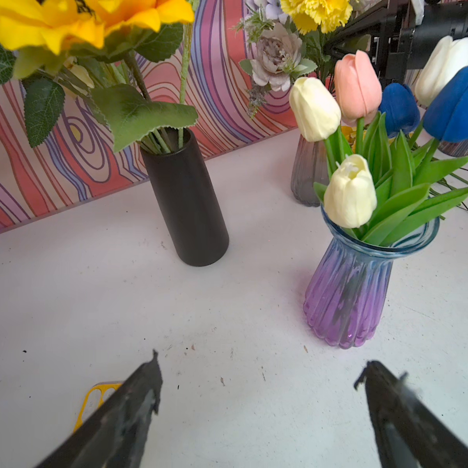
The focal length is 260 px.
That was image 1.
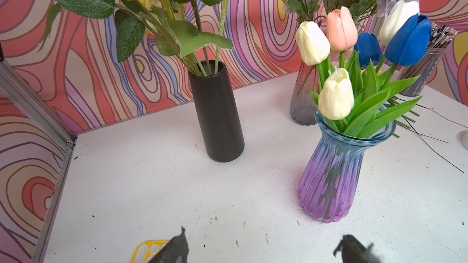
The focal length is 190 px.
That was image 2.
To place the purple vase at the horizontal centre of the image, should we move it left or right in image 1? left
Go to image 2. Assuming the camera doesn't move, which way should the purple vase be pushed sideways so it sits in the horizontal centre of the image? left
